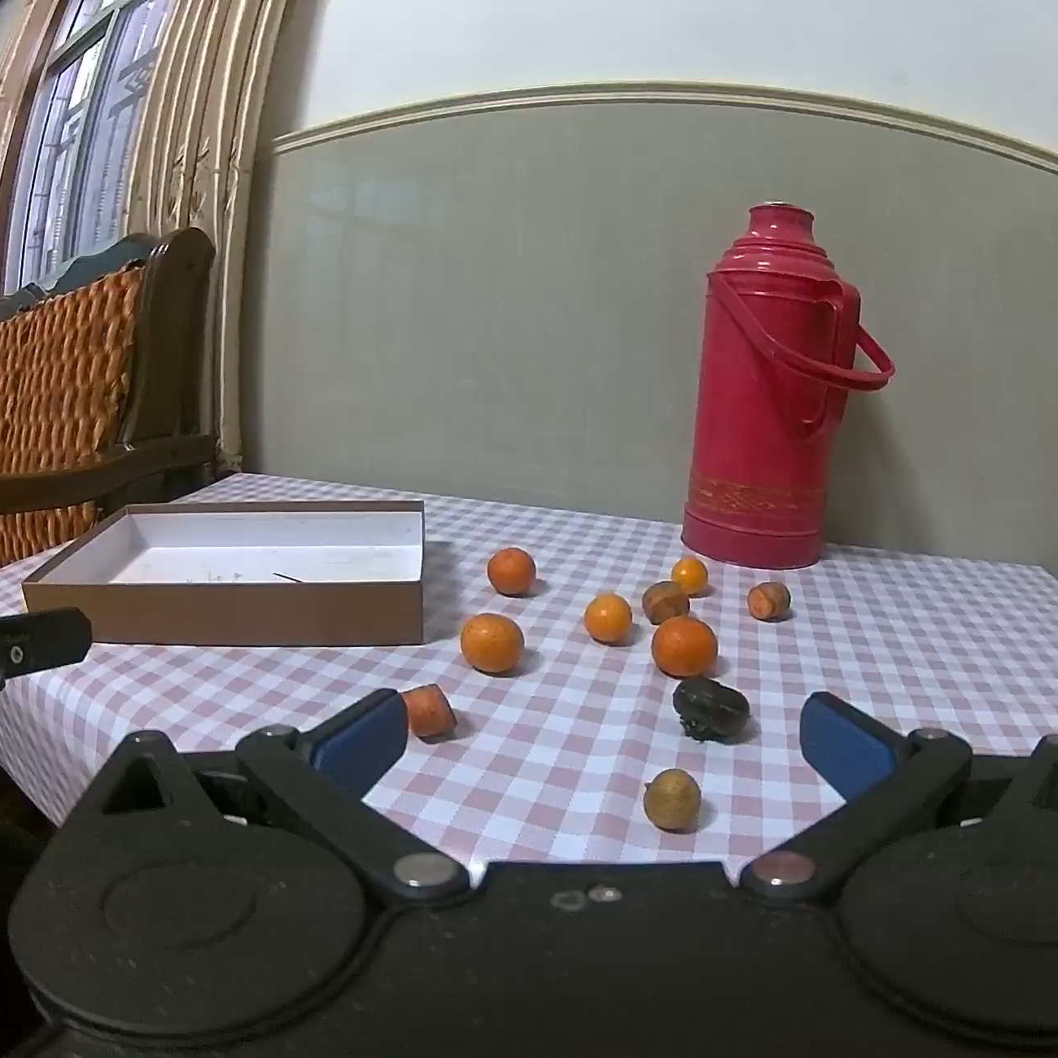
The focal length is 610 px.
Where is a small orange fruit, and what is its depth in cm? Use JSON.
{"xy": [491, 640], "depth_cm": 35.9}
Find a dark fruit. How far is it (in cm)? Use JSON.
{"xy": [713, 710], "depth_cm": 30.3}
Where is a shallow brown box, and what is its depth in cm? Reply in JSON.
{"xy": [198, 589], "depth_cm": 33.7}
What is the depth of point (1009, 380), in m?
0.612
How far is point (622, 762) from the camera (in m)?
0.294
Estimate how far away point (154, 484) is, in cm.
69.4
